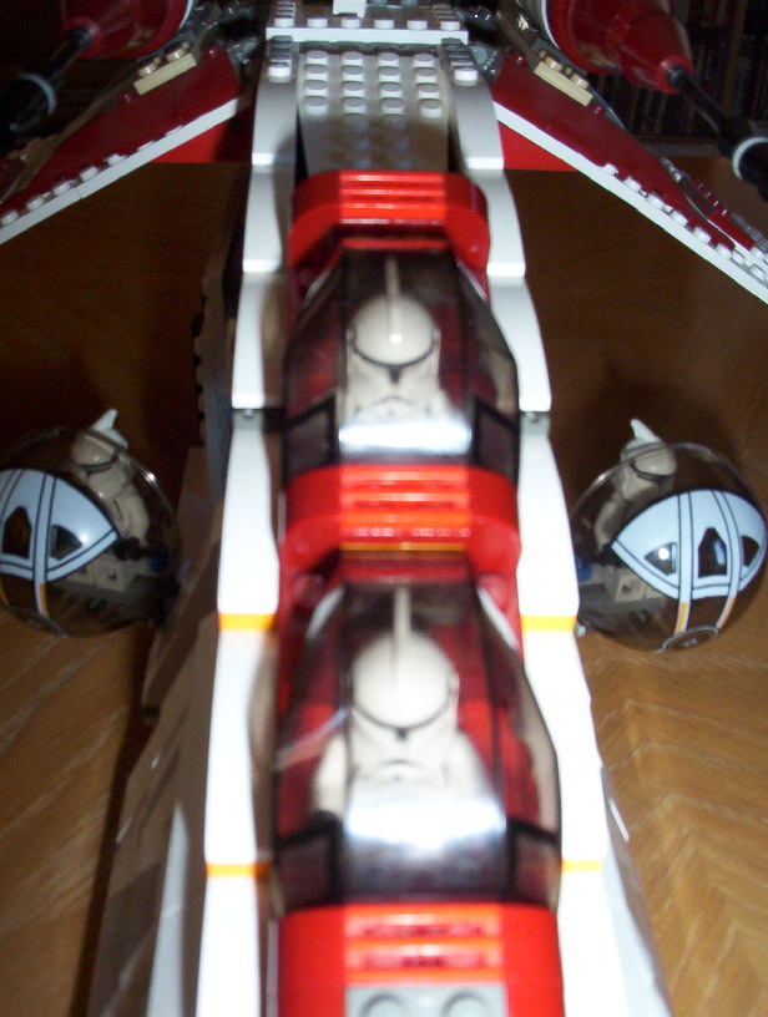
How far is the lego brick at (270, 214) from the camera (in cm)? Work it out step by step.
Edges: (271, 170), (263, 272)
Actual size ~ 1.9 cm
Size in the image = sqrt((271 - 263)**2 + (272 - 170)**2) = 102 px
Focal length ~ 1150 px
Distance from the camera = focal length * actual size / size in the image = 1150 * 1.9 / 102 = 21.4 cm
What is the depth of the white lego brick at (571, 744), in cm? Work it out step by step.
Edges: (547, 627), (595, 869)
Actual size ~ 3.2 cm
Size in the image = sqrt((595 - 547)**2 + (869 - 627)**2) = 247 px
Distance from the camera = focal length * actual size / size in the image = 1150 * 3.2 / 247 = 14.9 cm
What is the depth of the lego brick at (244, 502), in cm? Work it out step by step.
Edges: (248, 411), (247, 616)
Actual size ~ 2.9 cm
Size in the image = sqrt((248 - 247)**2 + (616 - 411)**2) = 205 px
Distance from the camera = focal length * actual size / size in the image = 1150 * 2.9 / 205 = 16.3 cm
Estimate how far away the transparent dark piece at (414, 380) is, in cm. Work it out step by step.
Edges: (284, 365), (515, 365)
Actual size ~ 3.2 cm
Size in the image = 515 - 284 = 231 px
Distance from the camera = focal length * actual size / size in the image = 1150 * 3.2 / 231 = 15.9 cm
